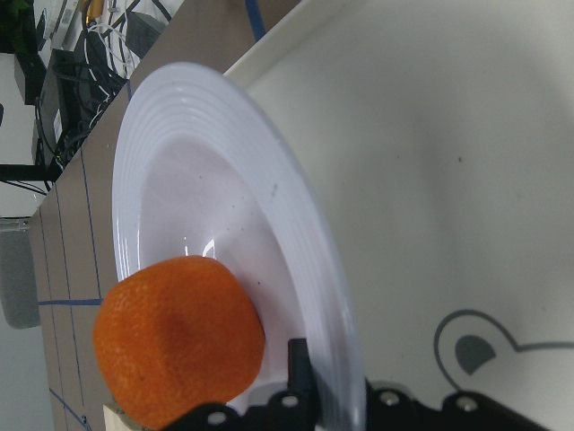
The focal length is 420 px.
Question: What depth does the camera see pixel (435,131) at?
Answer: 0.167m

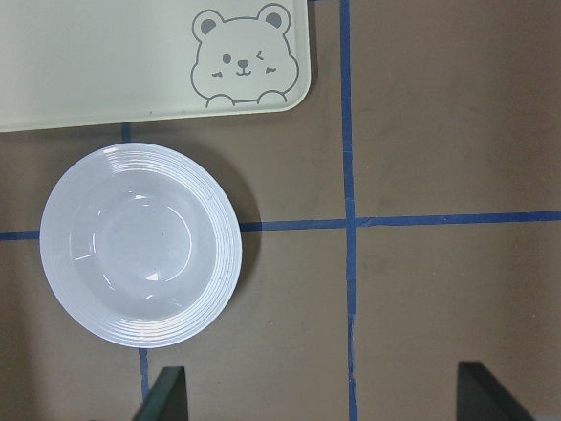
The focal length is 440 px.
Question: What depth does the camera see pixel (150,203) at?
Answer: 0.499m

